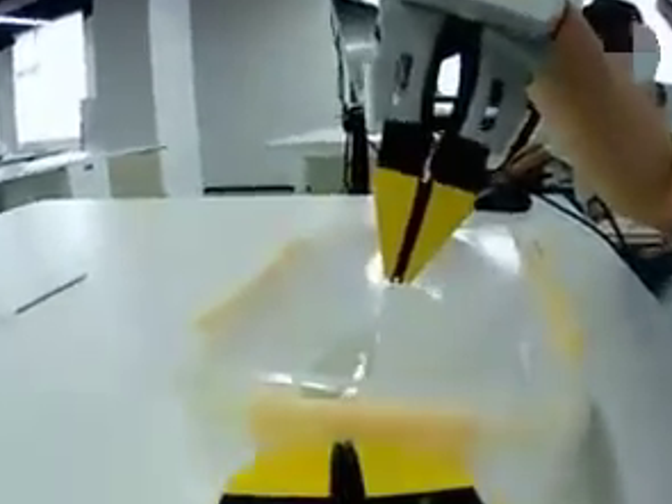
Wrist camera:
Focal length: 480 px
**Question:** What is the depth value of the surface at (299, 226), in centimetres? Tell me briefly.
**Answer:** 64.9 centimetres or so.

**Question:** Distance of the surface at (235, 58) from the lens, in centimetres? Tell me briefly.
**Answer:** I'd say 455.2 centimetres.

**Question:** Give an estimate of the distance between the surface at (110, 480) and the surface at (235, 58). Use centimetres. Tell me briefly.
**Answer:** Looks like 491.2 centimetres.

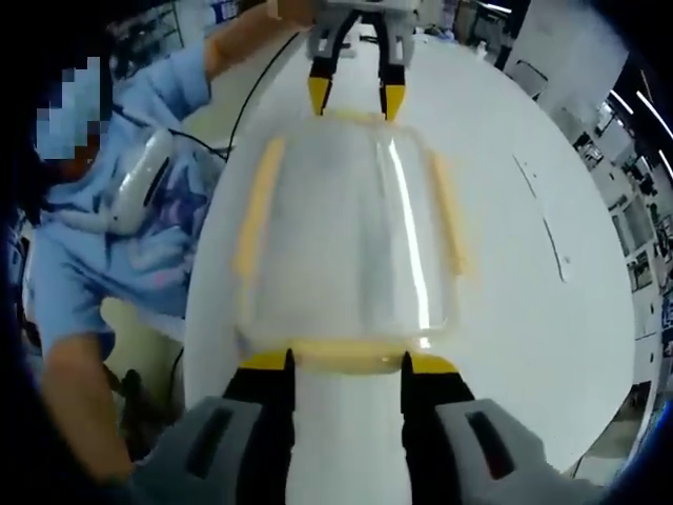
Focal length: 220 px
**Question:** What is the depth value of the box at (347, 231), in centimetres? Tell me briefly.
**Answer:** 22.8 centimetres or so.

**Question:** Distance of the surface at (192, 165) from the lens, in centimetres? Tell me briefly.
**Answer:** I'd say 28.7 centimetres.

**Question:** Give an estimate of the distance between the box at (347, 231) and the surface at (419, 257). Use centimetres. Tell me briefly.
**Answer:** Looks like 8.1 centimetres.

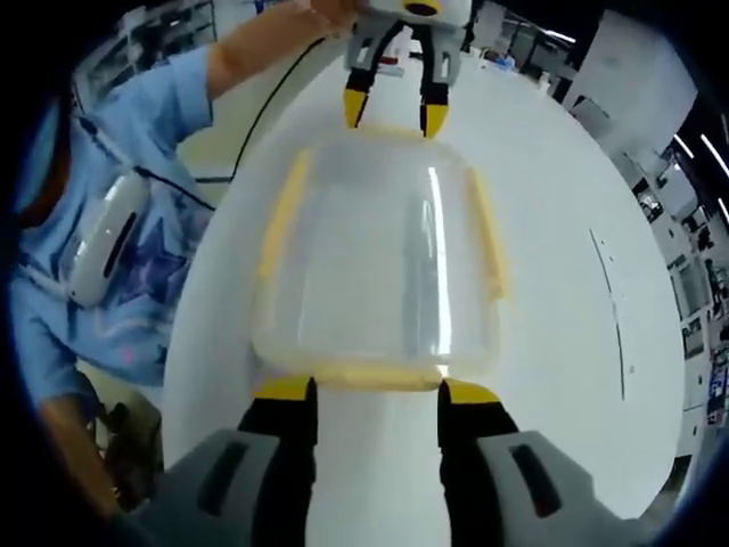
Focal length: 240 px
**Question:** What is the depth value of the surface at (175, 296), in centimetres? Tell me briefly.
**Answer:** 22.4 centimetres or so.

**Question:** Distance of the surface at (518, 194) from the lens, in centimetres? Tell me briefly.
**Answer:** I'd say 29.6 centimetres.

**Question:** Give an estimate of the distance between the surface at (518, 194) and the surface at (574, 288). Use centimetres. Tell me briefly.
**Answer:** Looks like 15.8 centimetres.

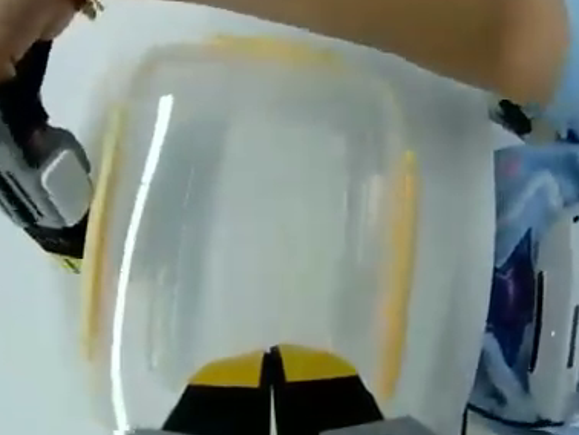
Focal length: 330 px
**Question:** What is the depth value of the yellow latches at (397, 244), in centimetres? Tell me briefly.
**Answer:** 23.0 centimetres or so.

**Question:** Distance of the surface at (265, 94) from the lens, in centimetres? Tell me briefly.
**Answer:** I'd say 22.9 centimetres.

**Question:** Give an estimate of the distance between the yellow latches at (397, 244) and the surface at (265, 94). Use centimetres. Tell me briefly.
**Answer:** Looks like 14.8 centimetres.

